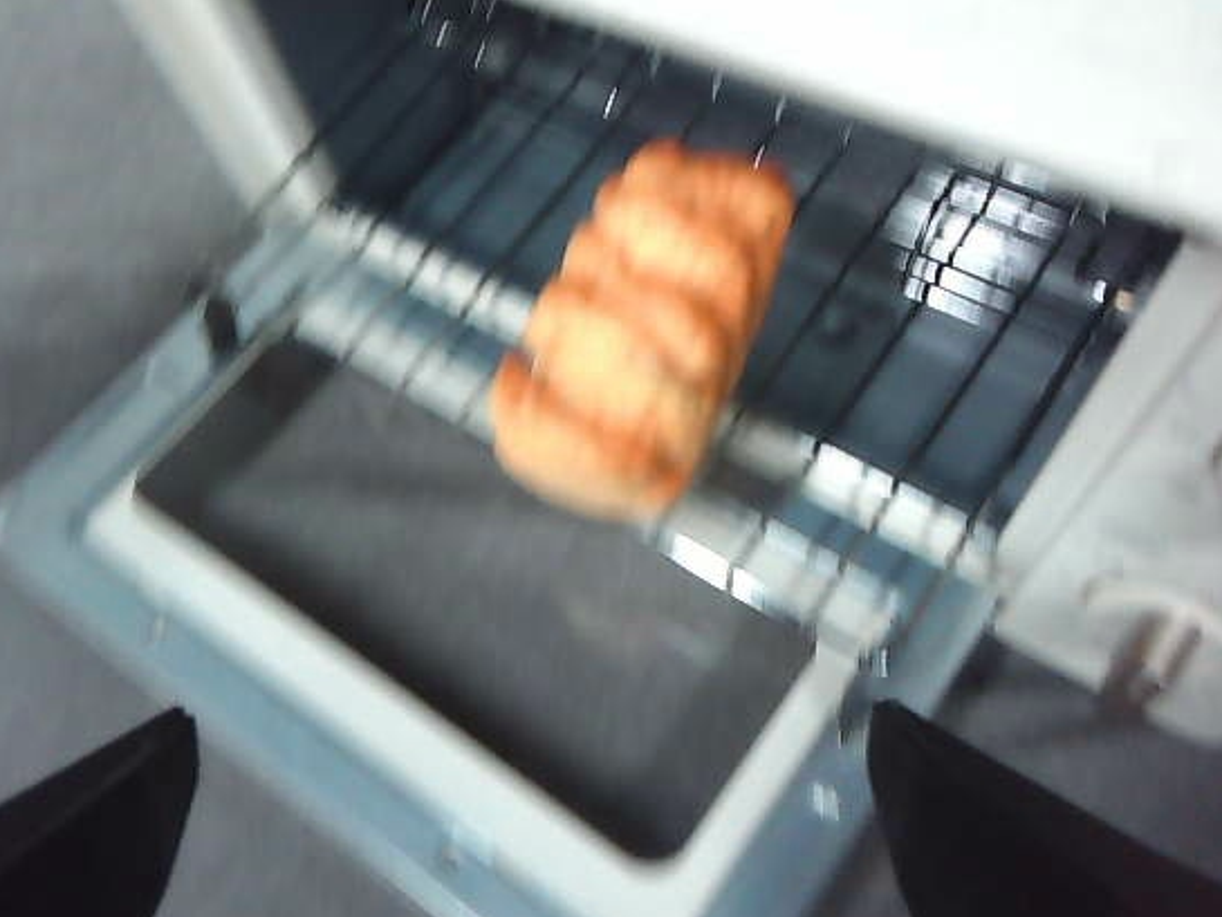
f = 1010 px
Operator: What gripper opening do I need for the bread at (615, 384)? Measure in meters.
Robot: 0.055
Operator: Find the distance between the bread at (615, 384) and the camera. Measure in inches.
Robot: 9.8
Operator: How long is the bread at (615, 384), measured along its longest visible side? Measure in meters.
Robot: 0.105
